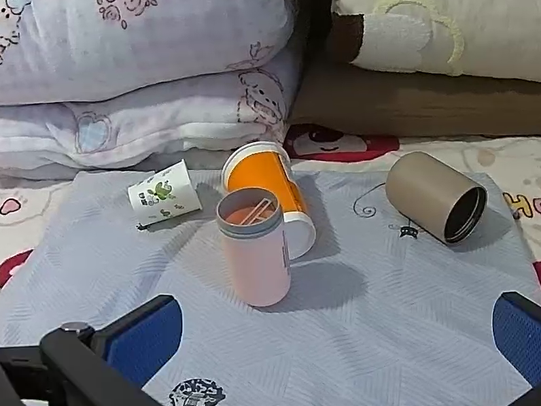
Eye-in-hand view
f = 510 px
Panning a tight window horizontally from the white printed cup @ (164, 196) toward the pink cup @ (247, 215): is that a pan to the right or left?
Right.

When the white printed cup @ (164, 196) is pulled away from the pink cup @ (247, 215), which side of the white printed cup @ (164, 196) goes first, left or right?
Left.

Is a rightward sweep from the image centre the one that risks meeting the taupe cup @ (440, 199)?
Yes.

